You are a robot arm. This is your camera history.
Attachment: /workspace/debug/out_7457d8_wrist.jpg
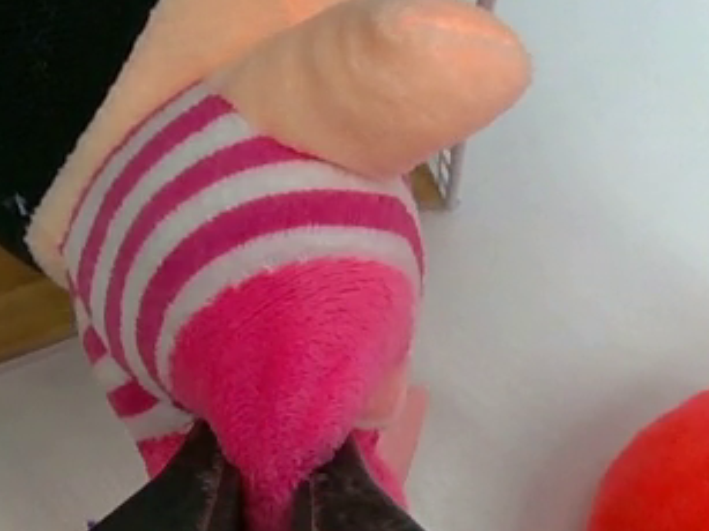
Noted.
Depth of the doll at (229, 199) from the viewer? 11.7 centimeters
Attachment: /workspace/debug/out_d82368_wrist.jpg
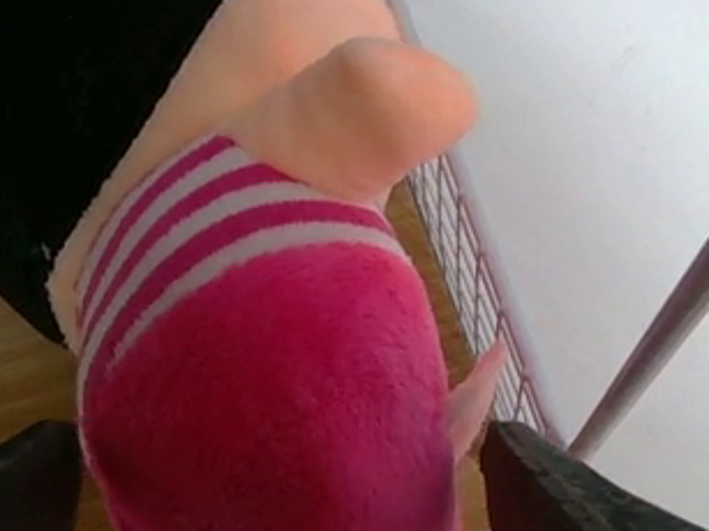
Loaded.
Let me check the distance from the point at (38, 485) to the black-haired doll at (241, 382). 3.1 centimeters
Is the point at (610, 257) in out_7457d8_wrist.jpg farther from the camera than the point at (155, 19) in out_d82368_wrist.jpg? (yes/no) yes
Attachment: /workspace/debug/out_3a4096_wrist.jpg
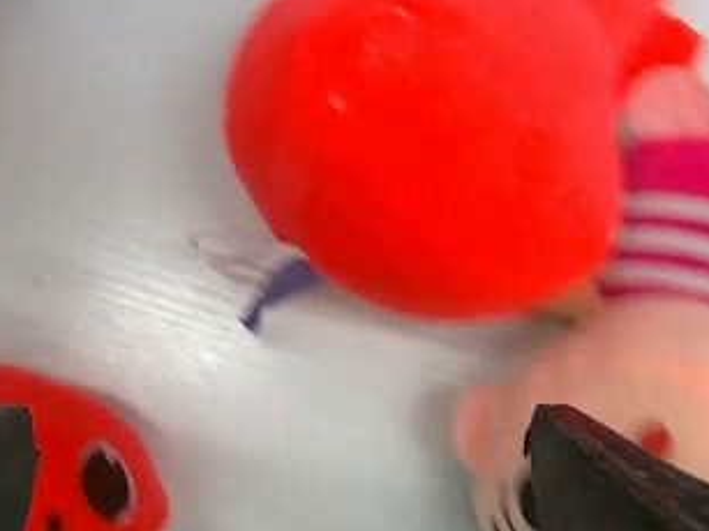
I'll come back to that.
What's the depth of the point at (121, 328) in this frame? 31.6 centimeters
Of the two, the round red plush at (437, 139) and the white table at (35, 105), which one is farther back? the white table
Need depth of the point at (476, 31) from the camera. 24.1 centimeters
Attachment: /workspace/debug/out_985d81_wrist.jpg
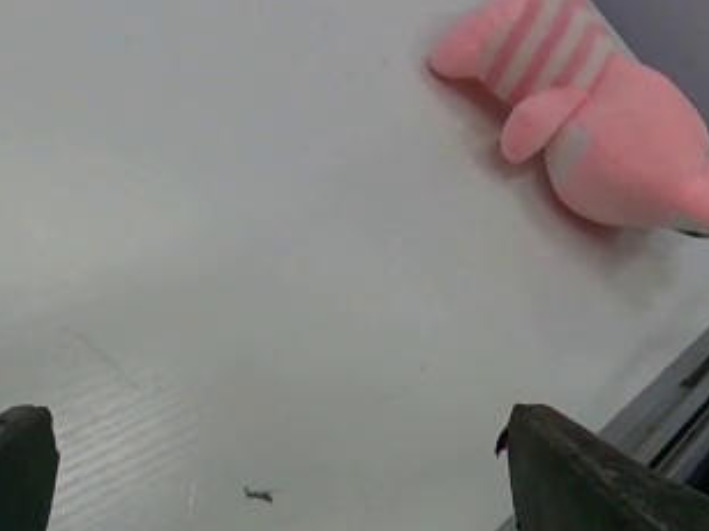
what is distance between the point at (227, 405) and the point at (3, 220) 11.1 centimeters
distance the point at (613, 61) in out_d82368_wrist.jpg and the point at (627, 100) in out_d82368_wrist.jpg 1.4 centimeters
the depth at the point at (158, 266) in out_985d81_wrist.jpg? 36.8 centimeters
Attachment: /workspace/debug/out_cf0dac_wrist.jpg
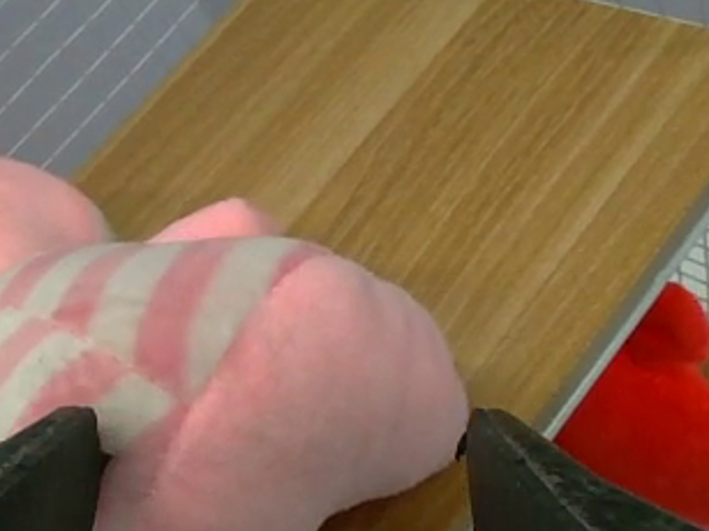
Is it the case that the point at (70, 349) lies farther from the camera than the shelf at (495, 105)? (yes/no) no
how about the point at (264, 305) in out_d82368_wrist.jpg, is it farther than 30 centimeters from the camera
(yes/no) no
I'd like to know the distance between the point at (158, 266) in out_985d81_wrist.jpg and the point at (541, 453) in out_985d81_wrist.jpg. 25.6 centimeters
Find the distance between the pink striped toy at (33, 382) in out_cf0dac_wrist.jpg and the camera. 15.5 centimeters
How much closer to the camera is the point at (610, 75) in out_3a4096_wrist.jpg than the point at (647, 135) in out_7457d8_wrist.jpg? 4.3 centimeters
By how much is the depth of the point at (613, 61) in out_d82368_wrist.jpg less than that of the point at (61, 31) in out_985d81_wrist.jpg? 12.4 centimeters
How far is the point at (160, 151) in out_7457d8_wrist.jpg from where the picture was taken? 12.4 centimeters
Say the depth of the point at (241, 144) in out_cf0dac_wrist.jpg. 29.3 centimeters
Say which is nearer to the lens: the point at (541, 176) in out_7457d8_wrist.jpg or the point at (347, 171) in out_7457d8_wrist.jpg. the point at (347, 171) in out_7457d8_wrist.jpg
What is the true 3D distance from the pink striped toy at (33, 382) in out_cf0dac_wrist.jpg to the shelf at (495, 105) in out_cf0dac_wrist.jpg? 15.8 centimeters
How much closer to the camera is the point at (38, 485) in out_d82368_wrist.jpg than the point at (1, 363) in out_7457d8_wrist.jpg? 16.6 centimeters
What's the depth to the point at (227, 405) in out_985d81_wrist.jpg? 35.1 centimeters
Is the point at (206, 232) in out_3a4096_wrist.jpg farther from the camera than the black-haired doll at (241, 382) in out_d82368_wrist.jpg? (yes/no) yes
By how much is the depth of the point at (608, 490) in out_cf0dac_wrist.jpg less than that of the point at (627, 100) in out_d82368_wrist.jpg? 17.3 centimeters
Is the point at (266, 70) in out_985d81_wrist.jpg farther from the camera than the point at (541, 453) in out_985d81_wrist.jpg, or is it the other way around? the point at (266, 70) in out_985d81_wrist.jpg
